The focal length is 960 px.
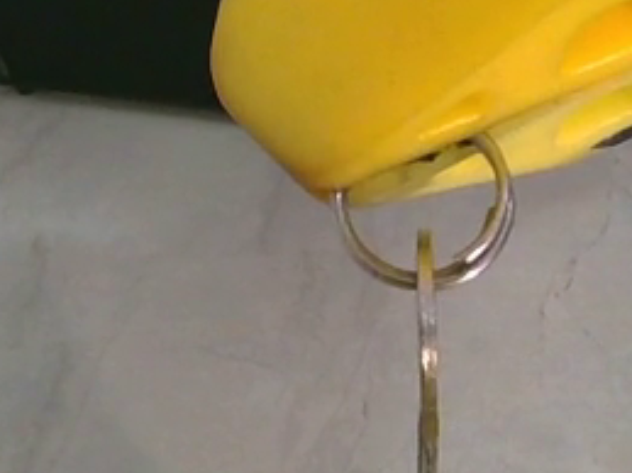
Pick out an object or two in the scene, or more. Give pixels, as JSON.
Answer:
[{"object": "thin key", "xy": [425, 391]}]

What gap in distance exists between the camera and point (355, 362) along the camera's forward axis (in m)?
0.455

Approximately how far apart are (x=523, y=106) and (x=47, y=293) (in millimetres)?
454

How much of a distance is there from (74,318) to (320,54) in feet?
1.425

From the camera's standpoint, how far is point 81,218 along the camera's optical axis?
55.8cm

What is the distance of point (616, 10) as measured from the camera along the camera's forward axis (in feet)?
0.224

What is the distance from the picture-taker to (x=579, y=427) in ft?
1.370

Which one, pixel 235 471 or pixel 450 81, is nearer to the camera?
pixel 450 81

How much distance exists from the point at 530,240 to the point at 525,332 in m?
0.081

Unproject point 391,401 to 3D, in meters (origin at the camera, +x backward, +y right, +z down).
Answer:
(-0.433, 0.035, 0.074)

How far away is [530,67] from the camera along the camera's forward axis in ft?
0.219

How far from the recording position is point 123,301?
0.496 metres

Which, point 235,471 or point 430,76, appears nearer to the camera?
point 430,76

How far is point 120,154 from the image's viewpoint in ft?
2.023

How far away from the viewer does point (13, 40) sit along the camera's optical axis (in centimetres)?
64.8

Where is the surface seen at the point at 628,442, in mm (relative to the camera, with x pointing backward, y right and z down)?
(-409, 136, 90)

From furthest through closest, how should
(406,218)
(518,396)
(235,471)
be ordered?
1. (406,218)
2. (518,396)
3. (235,471)
